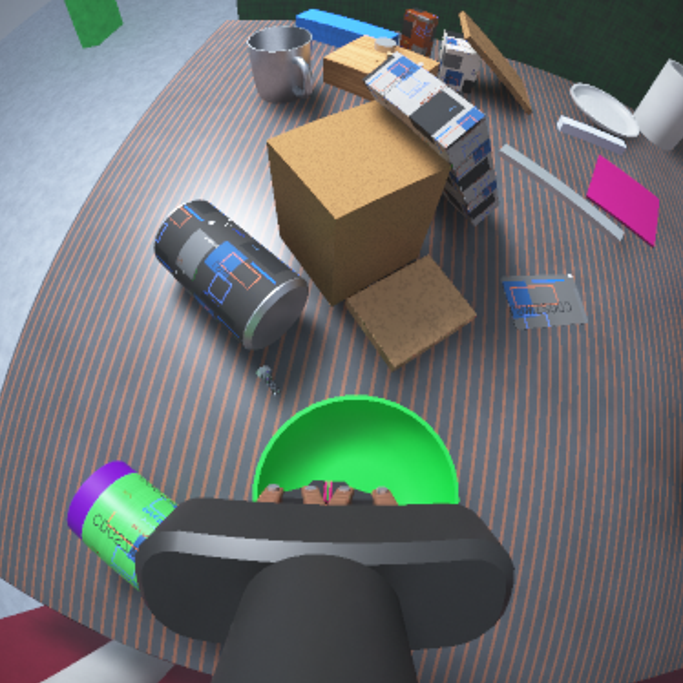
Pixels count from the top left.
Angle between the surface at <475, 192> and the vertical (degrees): 0
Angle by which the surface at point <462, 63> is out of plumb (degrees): 1
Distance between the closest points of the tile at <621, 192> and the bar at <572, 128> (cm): 3
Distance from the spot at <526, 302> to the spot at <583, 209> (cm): 16
